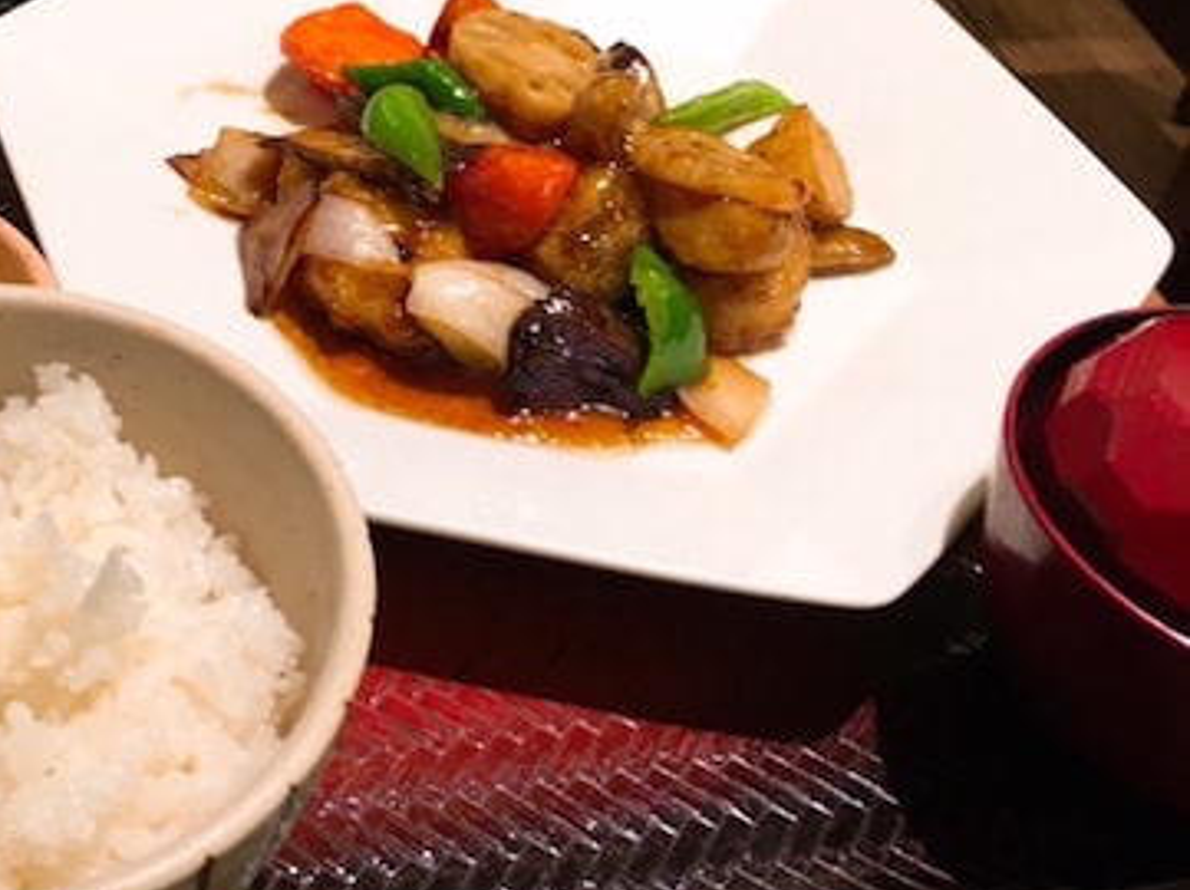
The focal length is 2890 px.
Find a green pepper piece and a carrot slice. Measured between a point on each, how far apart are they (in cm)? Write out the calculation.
Green pepper piece: pixel (667, 324), depth ≈ 56.4 cm
Carrot slice: pixel (344, 44), depth ≈ 61.8 cm
Offset in the image plane ≈ 8.8 cm
Depth offset = 61.8 - 56.4 = 5.4 cm
Straight-line distance = √(offset in the image plane² + depth offset²) = √(8.8² + 5.4²) = 10.3 cm
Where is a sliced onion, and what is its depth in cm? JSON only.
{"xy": [473, 308], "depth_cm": 56.1}
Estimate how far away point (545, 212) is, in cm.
57.6
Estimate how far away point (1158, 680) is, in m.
0.481
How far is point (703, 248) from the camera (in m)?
0.567
